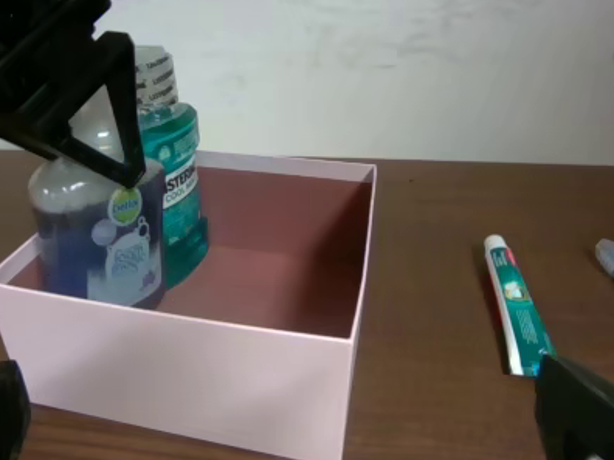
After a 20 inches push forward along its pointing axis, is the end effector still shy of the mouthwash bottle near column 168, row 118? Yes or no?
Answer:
no
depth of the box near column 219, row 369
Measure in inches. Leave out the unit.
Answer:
9.6
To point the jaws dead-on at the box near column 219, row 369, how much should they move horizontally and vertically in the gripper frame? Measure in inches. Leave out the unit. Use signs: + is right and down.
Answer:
(-1.0, 4.0)
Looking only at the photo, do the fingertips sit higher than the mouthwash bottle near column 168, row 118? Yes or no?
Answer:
no
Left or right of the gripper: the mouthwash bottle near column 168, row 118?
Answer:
left
